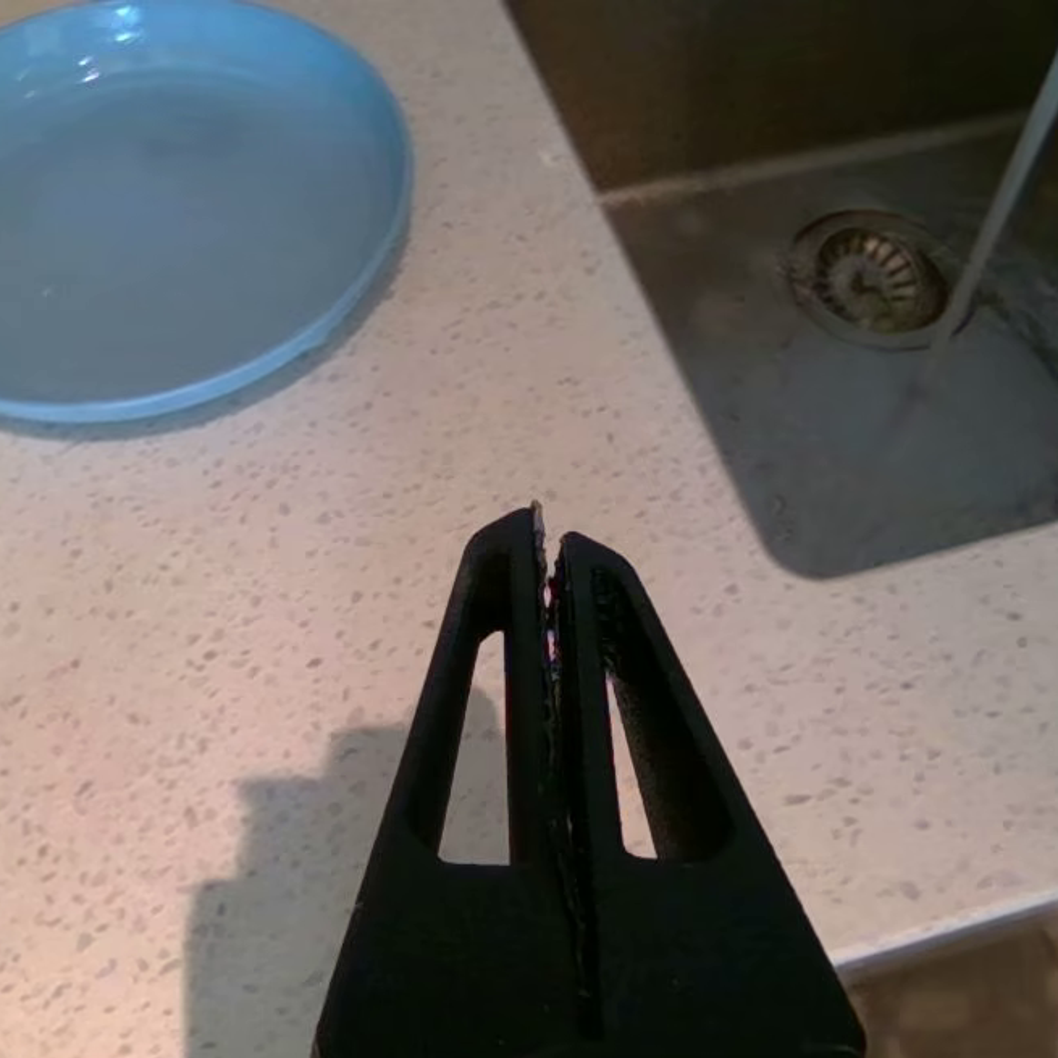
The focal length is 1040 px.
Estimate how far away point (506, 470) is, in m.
0.333
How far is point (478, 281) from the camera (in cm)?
36.9
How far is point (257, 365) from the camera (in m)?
0.323
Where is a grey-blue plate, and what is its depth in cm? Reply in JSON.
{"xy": [115, 207], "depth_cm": 37.7}
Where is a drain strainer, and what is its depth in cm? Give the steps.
Pixel: (868, 264)
Opposite edges: (789, 280), (947, 280)
Apparent size = 947 - 789 = 158 px
True size ≈ 9.8 cm
Distance from the camera = focal length · true size / apparent size = 1040 · 9.8 / 158 = 64.5 cm
